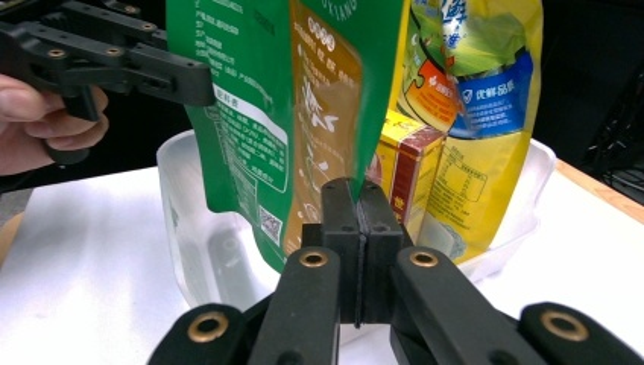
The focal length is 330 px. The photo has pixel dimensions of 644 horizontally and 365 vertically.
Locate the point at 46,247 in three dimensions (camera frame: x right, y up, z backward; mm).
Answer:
(-216, -51, -257)

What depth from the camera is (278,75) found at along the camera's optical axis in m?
0.14

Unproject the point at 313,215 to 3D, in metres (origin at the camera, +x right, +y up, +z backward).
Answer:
(-0.004, -0.016, -0.162)

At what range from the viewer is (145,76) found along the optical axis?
16.5 centimetres

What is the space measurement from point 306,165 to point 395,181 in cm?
5.3

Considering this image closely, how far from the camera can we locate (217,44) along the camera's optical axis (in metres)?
0.16

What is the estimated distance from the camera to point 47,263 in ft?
0.80

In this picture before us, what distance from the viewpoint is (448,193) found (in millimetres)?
191

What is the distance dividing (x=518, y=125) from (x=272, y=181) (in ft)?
0.40

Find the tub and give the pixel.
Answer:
(189,228)

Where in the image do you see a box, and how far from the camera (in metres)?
(410, 171), 0.161 metres

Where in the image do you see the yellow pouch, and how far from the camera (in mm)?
(477,99), 167 mm

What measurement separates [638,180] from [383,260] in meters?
1.95

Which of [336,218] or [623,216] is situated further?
[623,216]

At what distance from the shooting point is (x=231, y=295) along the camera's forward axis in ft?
0.75

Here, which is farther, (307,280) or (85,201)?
(85,201)

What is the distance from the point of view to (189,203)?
23.9 centimetres

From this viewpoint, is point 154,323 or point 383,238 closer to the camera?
point 383,238

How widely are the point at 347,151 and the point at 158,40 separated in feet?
0.47

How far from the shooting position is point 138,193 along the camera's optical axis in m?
0.31
